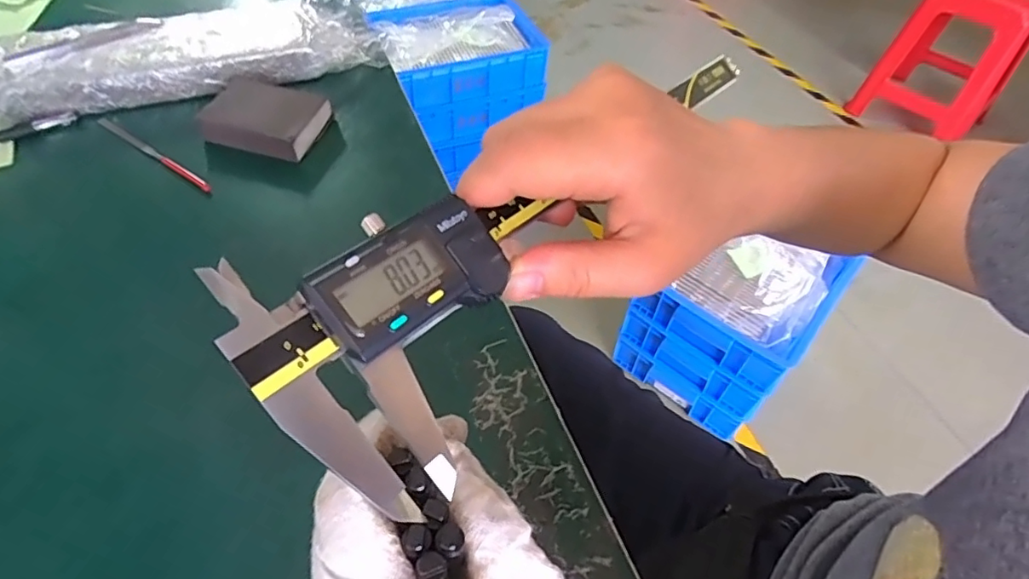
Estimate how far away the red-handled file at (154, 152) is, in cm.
49.5
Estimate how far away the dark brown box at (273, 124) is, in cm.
51.1
